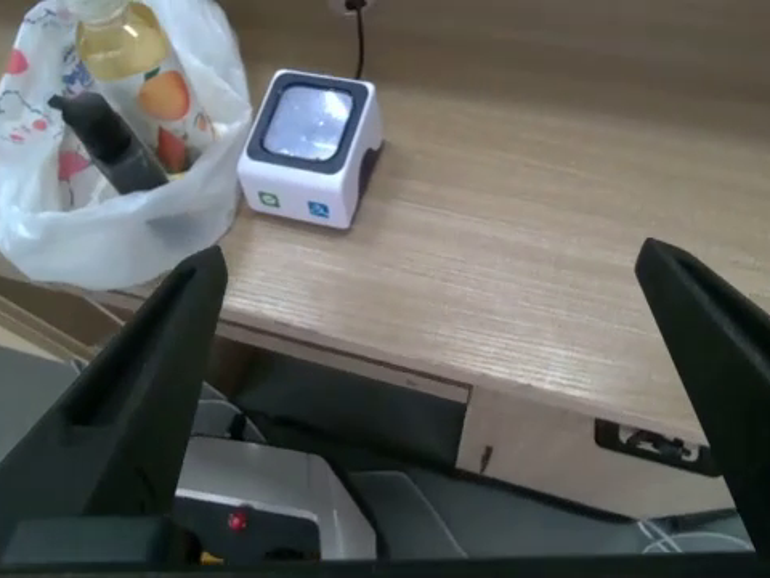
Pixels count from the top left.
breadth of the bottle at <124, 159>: 0.034 m
